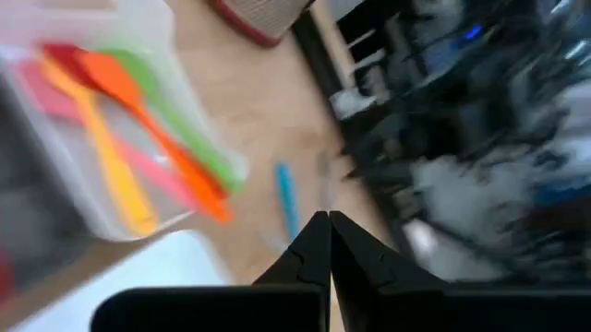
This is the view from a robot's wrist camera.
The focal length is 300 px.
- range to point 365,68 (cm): 33.2
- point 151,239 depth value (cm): 22.4
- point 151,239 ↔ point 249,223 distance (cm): 16.9
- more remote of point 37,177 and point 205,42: point 205,42
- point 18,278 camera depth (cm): 17.5
